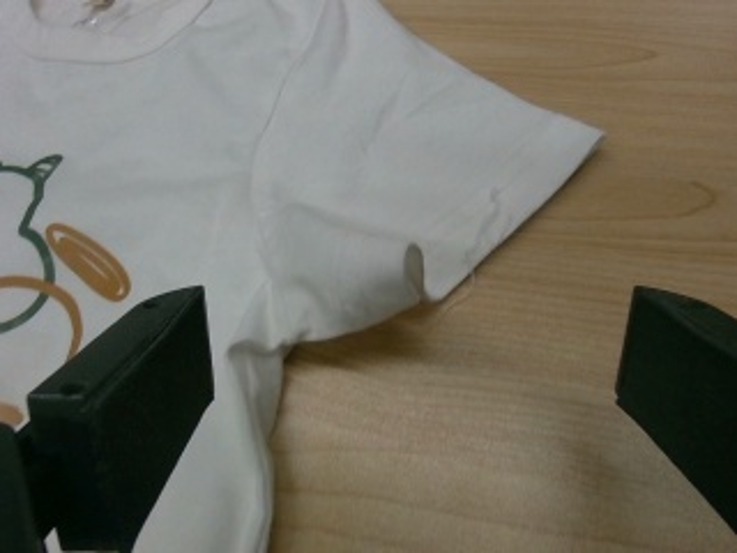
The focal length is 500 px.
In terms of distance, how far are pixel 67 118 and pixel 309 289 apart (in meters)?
0.150

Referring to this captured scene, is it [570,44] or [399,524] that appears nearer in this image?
[399,524]

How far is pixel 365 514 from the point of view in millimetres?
119

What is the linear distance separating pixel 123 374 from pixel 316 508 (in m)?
0.072

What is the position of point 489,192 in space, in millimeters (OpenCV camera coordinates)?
(38, -27, 158)

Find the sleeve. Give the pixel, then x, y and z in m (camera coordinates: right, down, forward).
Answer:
(427,148), at (0.020, -0.044, 0.173)

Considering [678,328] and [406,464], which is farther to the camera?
[406,464]

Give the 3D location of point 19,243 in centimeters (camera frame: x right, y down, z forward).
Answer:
(-12.7, -1.2, 18.2)

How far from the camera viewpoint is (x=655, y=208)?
0.147m

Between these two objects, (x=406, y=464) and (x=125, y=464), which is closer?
(x=125, y=464)

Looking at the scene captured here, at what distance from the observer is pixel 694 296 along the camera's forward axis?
0.132 metres

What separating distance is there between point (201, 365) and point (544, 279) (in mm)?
96

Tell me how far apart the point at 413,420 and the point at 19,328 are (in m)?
0.132

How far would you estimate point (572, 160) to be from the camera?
15.8cm

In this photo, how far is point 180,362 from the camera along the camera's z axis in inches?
3.27

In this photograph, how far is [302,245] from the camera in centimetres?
15.8

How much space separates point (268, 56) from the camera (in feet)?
0.703

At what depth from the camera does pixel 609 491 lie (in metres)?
0.112
